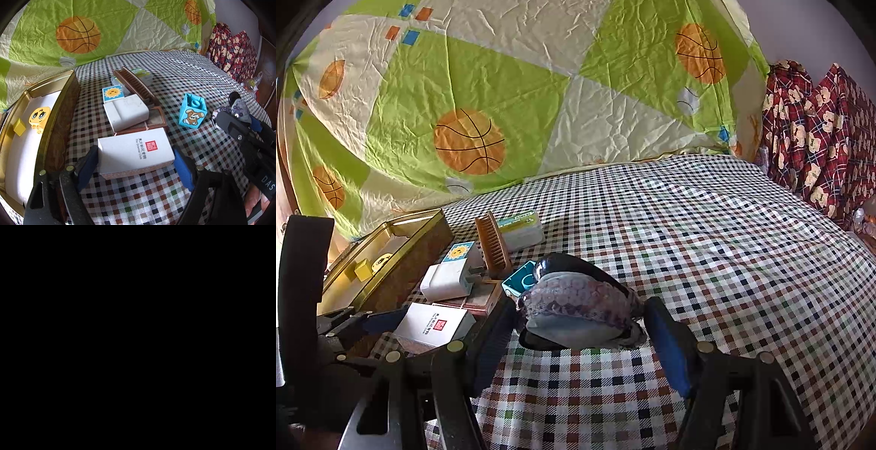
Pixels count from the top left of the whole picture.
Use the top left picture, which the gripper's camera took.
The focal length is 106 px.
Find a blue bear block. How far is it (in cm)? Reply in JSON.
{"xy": [193, 114], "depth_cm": 12.4}
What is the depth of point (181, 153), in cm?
9.3
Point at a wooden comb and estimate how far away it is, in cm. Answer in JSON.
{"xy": [136, 85], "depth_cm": 16.9}
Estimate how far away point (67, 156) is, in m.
0.120
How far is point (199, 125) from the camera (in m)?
0.148
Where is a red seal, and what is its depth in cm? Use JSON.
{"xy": [150, 146], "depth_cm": 10.3}
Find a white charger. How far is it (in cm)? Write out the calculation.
Position in the image: (127, 112)
Edge pixels: (107, 118), (144, 103)
Size in pixels = √((144 − 107)² + (118 − 103)²) = 40 px
Physical size ≈ 4.6 cm
Distance from the camera = focal length × physical size ÷ size in pixels = 106 × 4.6 ÷ 40 = 12.2 cm
